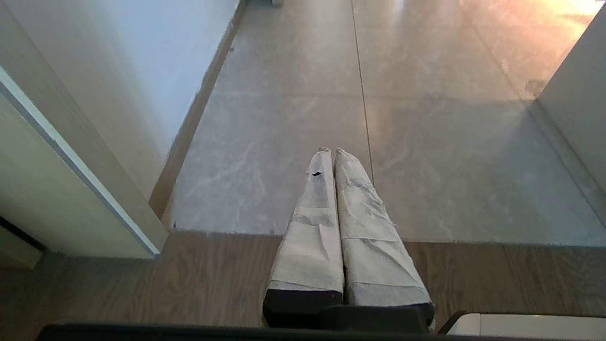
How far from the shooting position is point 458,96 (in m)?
1.21

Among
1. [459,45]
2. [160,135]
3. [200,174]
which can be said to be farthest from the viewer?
[459,45]

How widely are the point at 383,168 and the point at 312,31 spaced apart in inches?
37.79

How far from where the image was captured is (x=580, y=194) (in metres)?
0.90

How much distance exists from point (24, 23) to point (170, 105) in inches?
18.36

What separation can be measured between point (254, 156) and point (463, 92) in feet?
2.87

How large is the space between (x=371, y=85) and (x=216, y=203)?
2.608ft

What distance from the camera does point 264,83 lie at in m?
1.28

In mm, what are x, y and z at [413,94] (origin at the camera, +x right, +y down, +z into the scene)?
(446, -328, 1215)

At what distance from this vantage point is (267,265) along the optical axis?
771 millimetres

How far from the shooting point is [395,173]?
962 mm

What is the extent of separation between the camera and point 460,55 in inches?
55.14

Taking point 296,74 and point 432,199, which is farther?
point 296,74

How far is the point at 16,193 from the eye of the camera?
600 mm

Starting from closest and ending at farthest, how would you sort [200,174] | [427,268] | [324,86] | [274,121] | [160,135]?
[427,268] → [160,135] → [200,174] → [274,121] → [324,86]

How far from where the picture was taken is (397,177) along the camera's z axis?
95.1 centimetres

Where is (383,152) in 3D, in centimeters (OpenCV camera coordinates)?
(27.3, -8.2, 101.9)

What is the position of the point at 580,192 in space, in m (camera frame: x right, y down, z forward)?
(0.831, 0.044, 0.905)

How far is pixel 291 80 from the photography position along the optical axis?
51.03 inches

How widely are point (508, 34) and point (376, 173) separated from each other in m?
1.22

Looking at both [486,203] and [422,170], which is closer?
[486,203]

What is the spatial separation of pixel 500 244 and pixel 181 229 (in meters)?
0.85

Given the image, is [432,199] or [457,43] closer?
[432,199]
